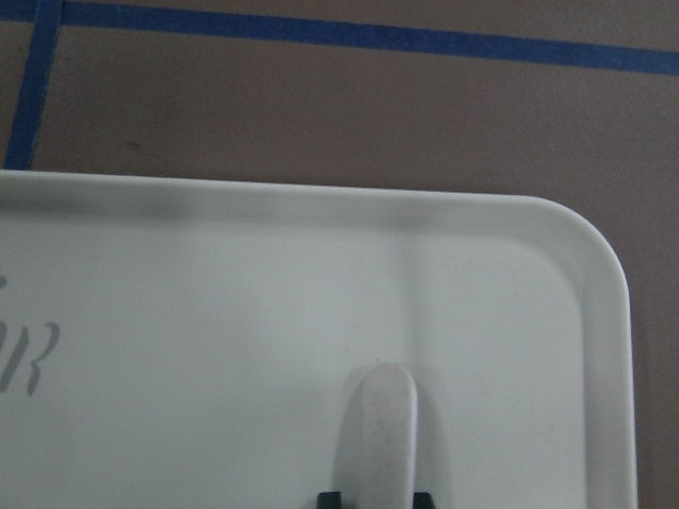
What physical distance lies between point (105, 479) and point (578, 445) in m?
0.153

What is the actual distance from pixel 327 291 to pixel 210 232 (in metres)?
0.045

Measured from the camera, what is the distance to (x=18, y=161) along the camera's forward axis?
0.176m

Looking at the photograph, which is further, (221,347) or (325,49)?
(325,49)

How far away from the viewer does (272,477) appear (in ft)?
0.517

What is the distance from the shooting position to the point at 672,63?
0.609 ft

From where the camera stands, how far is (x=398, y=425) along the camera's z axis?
6.08 inches

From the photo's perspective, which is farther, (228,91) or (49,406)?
(228,91)

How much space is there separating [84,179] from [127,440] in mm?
86

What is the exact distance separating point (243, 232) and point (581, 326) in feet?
0.392

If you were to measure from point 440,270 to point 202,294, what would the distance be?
8.2 centimetres

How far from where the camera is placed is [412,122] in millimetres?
181

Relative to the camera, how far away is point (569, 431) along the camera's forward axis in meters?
0.161

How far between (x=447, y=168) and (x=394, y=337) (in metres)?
0.064

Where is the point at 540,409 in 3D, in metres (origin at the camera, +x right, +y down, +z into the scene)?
(0.066, 0.050, 0.162)

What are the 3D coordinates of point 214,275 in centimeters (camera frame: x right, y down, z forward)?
(-4.3, 0.6, 16.9)

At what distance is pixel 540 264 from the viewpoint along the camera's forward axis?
0.556ft

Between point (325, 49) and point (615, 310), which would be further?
point (325, 49)

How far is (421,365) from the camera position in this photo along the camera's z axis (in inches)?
6.47

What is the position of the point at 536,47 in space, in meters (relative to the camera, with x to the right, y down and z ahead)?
(0.074, -0.080, 0.186)

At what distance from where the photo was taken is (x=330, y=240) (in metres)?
0.171
